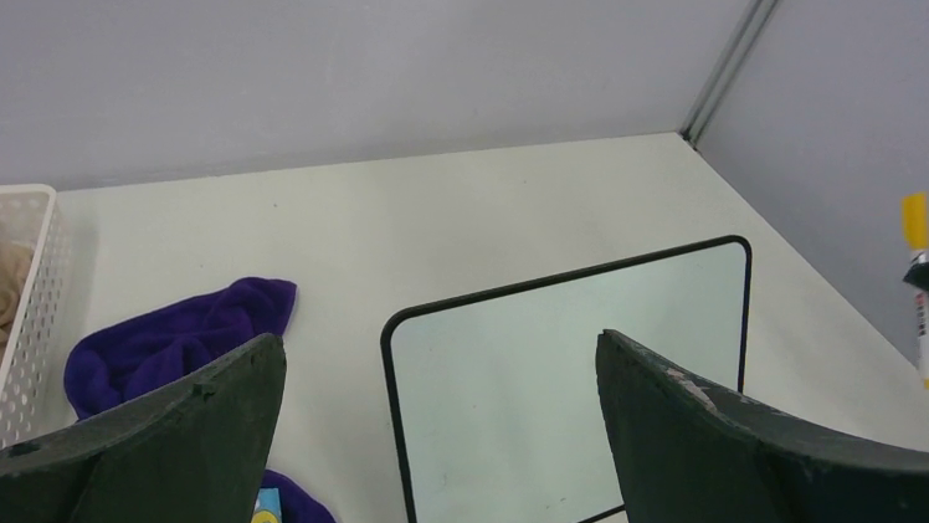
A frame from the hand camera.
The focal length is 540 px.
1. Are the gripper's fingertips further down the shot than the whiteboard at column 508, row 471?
no
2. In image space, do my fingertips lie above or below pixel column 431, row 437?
above
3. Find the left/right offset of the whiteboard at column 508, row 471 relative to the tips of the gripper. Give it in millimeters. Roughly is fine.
47 millimetres right
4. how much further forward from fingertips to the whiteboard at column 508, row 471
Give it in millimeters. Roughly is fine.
54 millimetres
